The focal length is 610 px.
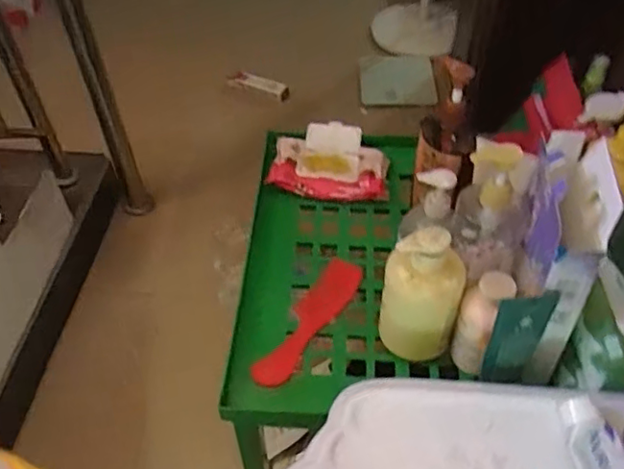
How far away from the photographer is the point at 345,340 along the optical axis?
2.511 feet

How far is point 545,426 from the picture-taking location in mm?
560

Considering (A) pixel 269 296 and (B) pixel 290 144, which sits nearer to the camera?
(A) pixel 269 296

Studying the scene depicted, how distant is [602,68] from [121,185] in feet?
4.73

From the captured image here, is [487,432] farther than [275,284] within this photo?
No

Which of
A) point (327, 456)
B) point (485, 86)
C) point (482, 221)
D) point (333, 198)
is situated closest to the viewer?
point (327, 456)

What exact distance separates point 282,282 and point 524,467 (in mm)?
391

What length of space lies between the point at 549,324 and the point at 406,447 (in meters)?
0.20

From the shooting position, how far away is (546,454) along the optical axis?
1.792ft

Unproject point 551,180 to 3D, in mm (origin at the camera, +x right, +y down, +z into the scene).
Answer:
(222, -50, 563)

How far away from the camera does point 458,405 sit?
0.59 meters

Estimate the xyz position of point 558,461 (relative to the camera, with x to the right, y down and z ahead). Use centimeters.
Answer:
(21.9, 20.2, 54.1)

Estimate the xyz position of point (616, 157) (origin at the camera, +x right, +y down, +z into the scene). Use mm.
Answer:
(327, -83, 652)

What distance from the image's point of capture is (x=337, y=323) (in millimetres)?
776

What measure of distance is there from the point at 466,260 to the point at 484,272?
0.03 meters

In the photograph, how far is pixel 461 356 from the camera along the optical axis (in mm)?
697

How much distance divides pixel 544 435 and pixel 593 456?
43 millimetres

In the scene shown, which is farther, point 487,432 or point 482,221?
point 482,221

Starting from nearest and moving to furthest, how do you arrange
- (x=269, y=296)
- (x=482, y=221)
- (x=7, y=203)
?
(x=482, y=221)
(x=269, y=296)
(x=7, y=203)

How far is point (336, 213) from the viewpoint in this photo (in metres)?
0.92

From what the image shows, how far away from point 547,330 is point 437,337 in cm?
12.4

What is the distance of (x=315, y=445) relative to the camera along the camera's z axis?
0.57 meters

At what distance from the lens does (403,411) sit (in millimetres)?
583
